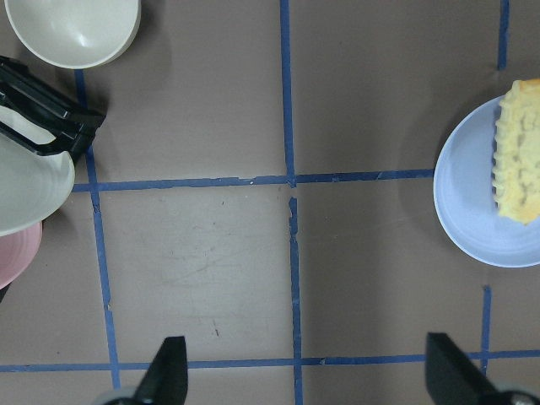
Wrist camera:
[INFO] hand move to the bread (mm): 256 right, 79 up and 284 forward
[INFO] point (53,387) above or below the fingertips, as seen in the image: below
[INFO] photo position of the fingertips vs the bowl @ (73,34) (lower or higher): lower
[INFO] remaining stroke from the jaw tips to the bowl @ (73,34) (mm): 305
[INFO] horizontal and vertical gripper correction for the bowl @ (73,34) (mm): 239 left and 216 up
